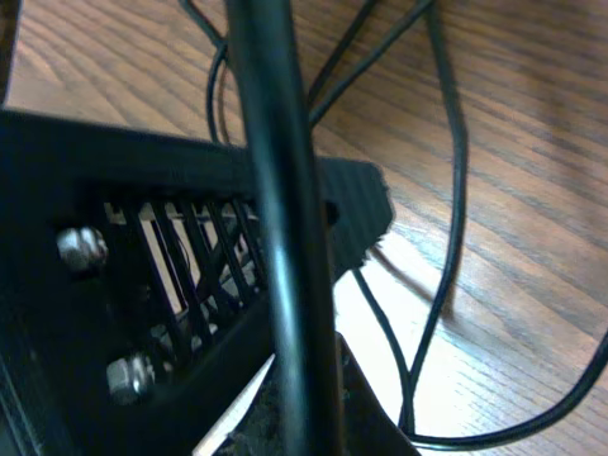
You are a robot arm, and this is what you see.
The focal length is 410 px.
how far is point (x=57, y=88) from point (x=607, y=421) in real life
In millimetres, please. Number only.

392

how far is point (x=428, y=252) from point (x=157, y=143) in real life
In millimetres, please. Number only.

155

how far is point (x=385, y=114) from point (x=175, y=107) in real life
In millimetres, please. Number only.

136

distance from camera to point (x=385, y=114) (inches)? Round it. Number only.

8

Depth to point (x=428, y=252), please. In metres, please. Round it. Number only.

0.20

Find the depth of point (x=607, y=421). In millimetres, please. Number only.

172

